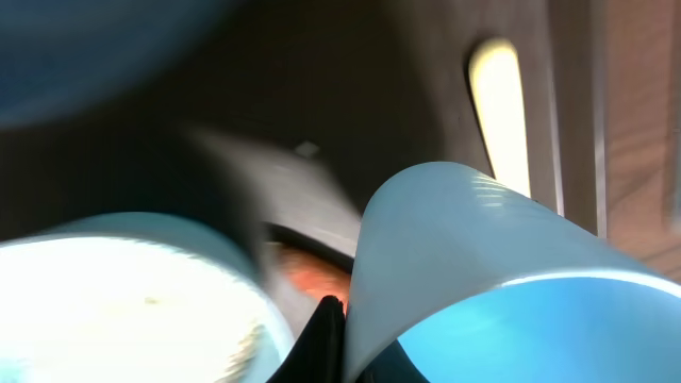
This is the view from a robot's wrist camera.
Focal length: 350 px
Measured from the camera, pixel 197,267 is 100 millimeters away.
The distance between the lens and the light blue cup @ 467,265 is 71 millimeters.
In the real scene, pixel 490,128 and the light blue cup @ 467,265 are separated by 102 millimeters, point to point.
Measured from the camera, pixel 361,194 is 157 millimeters away.
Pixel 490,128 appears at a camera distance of 154 millimeters.
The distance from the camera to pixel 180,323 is 147 millimeters.
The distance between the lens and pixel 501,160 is 160 millimeters.
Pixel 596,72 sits 167 millimeters from the camera.
